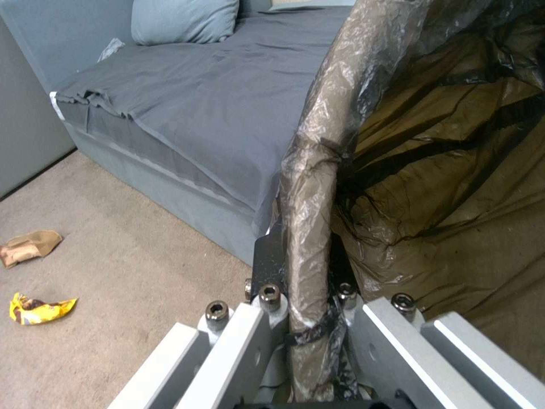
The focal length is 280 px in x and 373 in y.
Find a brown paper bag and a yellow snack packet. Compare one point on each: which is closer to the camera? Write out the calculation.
Brown paper bag: at (28, 247), depth ≈ 87.6 cm
Yellow snack packet: at (40, 309), depth ≈ 70.2 cm
Compare the depths: 70.2 < 87.6
Closer: yellow snack packet
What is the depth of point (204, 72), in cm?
71.4
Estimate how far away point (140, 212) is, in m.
0.907
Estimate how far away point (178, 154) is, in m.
0.567
